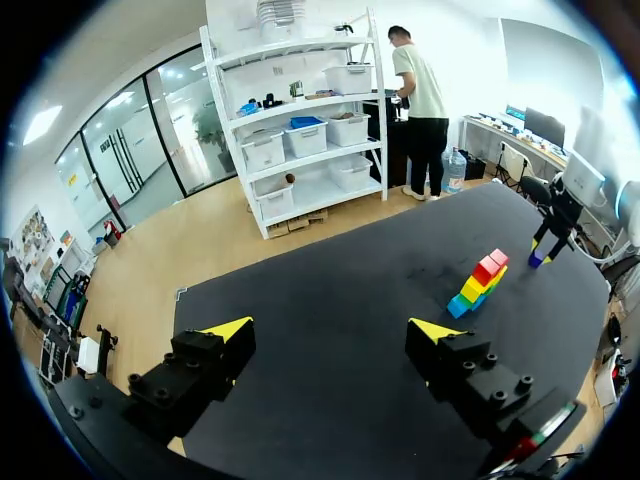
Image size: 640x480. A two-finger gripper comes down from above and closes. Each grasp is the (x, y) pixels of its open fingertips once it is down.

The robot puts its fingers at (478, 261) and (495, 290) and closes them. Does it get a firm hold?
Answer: Yes

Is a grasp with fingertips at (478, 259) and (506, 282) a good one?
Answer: Yes

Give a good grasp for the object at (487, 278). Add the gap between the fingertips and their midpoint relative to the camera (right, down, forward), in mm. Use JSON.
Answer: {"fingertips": [[477, 261], [500, 285]], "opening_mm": 59, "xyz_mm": [255, 47, 264]}

